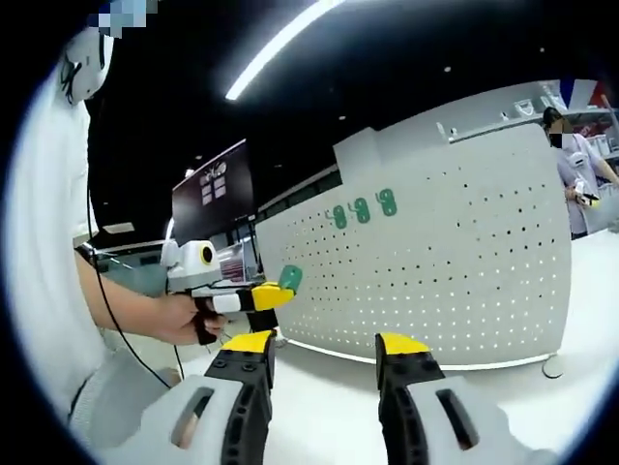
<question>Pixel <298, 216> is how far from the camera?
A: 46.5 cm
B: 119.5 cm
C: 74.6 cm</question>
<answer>A</answer>
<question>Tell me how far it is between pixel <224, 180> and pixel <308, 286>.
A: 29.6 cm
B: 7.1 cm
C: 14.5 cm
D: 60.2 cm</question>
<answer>D</answer>
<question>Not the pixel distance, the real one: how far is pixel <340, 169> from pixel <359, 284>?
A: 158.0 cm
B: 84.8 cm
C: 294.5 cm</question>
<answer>C</answer>
